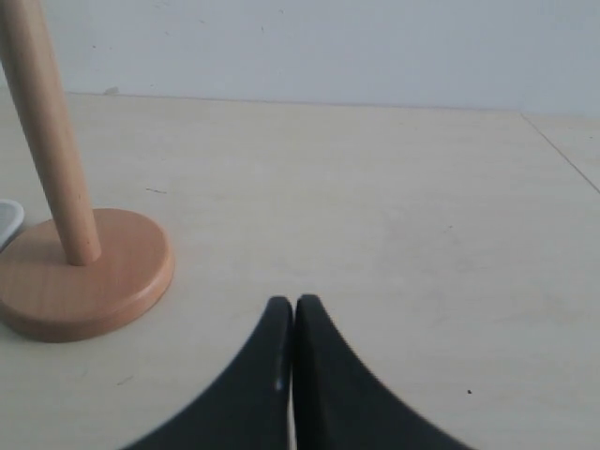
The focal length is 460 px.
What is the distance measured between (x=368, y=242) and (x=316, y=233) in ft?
0.157

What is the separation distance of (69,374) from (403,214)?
1.014ft

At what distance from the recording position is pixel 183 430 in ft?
0.203

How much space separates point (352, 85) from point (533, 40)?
9.55 inches

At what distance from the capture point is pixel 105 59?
2.058 feet

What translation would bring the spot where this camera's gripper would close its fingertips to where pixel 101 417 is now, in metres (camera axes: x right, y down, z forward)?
(-0.113, 0.091, 0.150)

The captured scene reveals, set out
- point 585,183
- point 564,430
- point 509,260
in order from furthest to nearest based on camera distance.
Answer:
point 585,183 > point 509,260 > point 564,430

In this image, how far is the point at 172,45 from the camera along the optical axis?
0.617 metres

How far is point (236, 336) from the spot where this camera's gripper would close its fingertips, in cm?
21.4

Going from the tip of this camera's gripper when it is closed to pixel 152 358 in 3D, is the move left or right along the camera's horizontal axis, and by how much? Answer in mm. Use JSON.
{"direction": "left", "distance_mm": 95}

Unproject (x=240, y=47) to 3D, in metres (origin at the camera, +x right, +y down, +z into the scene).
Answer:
(-0.077, -0.211, 0.619)

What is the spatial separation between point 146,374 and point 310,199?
23.2 cm

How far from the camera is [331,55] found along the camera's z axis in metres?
0.627

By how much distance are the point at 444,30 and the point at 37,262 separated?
1.766ft

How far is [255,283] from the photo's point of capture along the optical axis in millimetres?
364

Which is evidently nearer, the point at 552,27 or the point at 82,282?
the point at 82,282

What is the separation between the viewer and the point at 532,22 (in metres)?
0.603

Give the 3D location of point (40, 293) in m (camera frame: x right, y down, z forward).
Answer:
(-0.178, 0.061, 0.322)

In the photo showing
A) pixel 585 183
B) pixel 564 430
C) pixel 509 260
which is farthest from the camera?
pixel 585 183

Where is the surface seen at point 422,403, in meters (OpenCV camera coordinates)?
(0.076, 0.122, 0.286)

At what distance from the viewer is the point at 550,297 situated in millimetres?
369

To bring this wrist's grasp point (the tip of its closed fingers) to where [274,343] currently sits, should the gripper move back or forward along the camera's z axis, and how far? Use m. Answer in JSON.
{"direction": "back", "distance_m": 0.030}

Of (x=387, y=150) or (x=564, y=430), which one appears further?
(x=387, y=150)

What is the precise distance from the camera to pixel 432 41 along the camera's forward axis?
61.8 centimetres

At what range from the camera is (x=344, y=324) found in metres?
0.333

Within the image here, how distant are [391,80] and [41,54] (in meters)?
0.489

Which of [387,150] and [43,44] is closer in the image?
[43,44]
